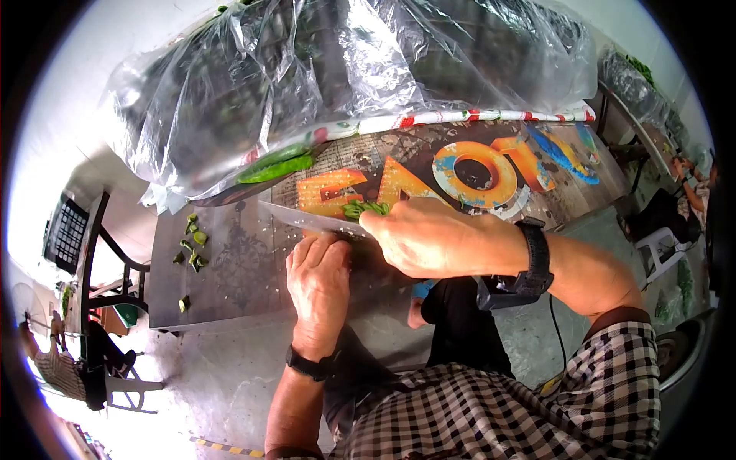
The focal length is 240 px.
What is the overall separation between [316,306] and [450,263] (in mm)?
151

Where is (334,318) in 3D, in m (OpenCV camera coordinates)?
(-0.036, 0.091, 0.252)

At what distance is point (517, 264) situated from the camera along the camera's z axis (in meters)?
0.156

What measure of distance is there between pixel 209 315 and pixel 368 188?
324mm

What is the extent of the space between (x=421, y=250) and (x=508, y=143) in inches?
13.99

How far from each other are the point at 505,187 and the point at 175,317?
23.90 inches

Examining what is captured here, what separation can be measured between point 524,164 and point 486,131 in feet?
0.338

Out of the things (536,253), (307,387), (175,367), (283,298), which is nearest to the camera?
(536,253)

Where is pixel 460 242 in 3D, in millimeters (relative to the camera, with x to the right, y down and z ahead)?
(72, 4, 173)

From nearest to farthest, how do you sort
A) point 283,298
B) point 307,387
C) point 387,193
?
point 307,387 < point 283,298 < point 387,193

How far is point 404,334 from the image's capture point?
3.052ft

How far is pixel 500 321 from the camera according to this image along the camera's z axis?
89.8cm

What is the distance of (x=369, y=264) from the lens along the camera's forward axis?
0.303 metres

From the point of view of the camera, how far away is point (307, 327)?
0.832ft

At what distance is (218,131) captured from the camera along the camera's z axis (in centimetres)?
37.7

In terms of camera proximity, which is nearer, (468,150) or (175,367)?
(468,150)

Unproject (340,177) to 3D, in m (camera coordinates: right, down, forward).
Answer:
(-0.042, -0.096, 0.371)

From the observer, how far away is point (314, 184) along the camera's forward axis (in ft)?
1.222

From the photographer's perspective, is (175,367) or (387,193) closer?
(387,193)

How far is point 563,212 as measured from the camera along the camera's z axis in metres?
0.307

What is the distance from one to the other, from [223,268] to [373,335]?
764 millimetres

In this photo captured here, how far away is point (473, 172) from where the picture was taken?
35.3 cm

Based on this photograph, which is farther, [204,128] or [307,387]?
[204,128]
